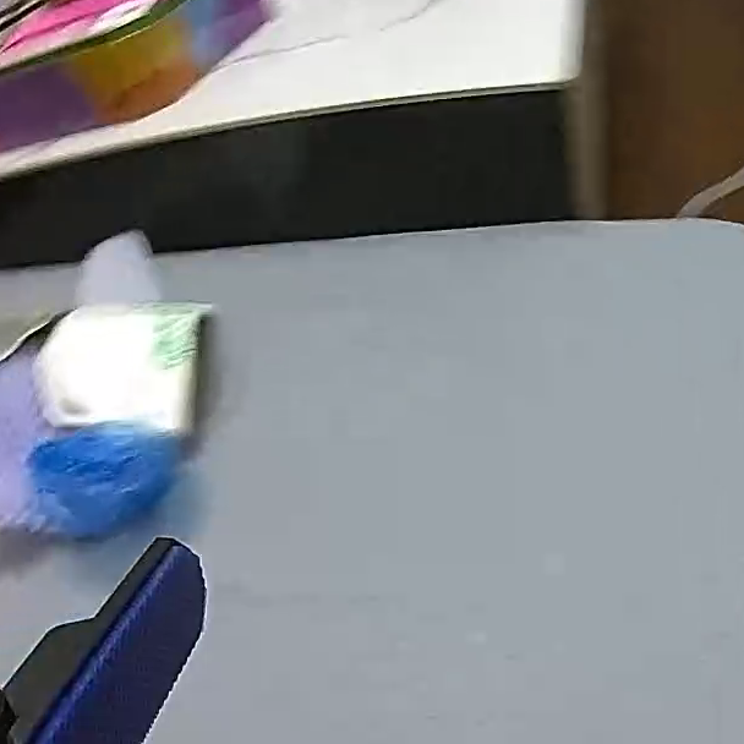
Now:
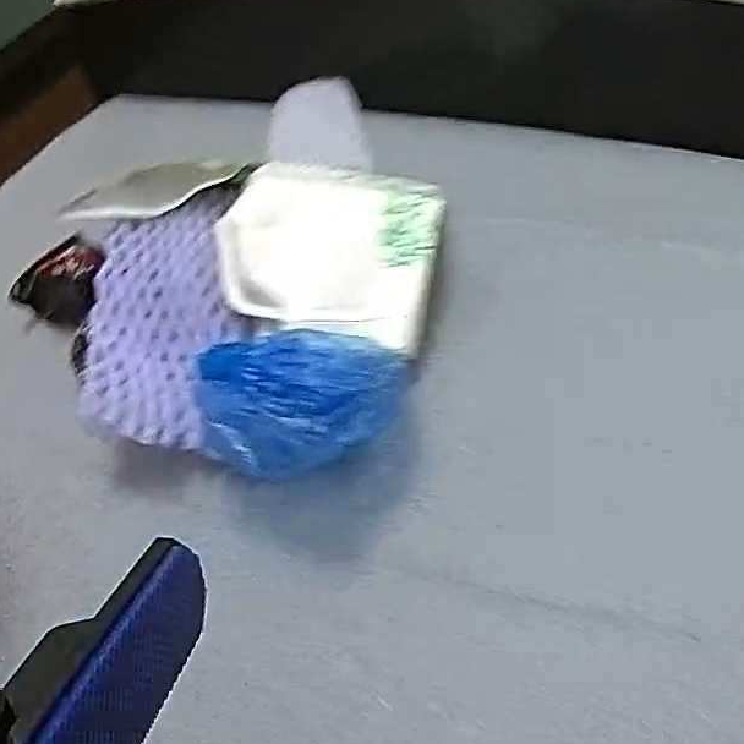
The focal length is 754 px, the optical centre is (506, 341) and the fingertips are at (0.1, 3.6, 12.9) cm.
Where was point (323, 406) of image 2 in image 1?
[113, 474]
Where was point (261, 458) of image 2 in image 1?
[81, 519]
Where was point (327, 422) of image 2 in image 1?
[117, 485]
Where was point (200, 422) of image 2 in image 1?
[43, 505]
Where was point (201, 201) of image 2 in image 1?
[28, 345]
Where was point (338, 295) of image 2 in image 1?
[128, 398]
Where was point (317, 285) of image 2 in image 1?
[112, 393]
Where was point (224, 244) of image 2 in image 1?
[46, 373]
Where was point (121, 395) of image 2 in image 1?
out of view
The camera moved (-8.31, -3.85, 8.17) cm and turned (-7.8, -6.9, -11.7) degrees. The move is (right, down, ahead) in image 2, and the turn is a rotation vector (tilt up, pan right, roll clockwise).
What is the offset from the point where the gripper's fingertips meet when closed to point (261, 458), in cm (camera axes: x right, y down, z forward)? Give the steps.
Same point in image 1: (81, 519)
Lens distortion: too large to triangulate
Depth by eye ≈ 25.1 cm
Right of the camera ≈ -8.5 cm
Down from the camera ≈ 4.1 cm
Offset = (right, down, depth) - fingertips = (-8.5, 4.1, 25.1) - (0.1, 3.6, 12.9) = (-8.6, 0.5, 12.2) cm
If I closed now, would that point be between the fingertips? no
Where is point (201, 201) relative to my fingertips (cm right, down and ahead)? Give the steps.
Same point in image 1: (28, 345)
Lens distortion: too large to triangulate
Depth by eye ≈ 32.0 cm
Right of the camera ≈ -13.9 cm
Down from the camera ≈ -6.4 cm
Offset = (right, down, depth) - fingertips = (-13.9, -6.4, 32.0) - (0.1, 3.6, 12.9) = (-14.0, -10.0, 19.1) cm
If I closed now, would that point be between the fingertips? no
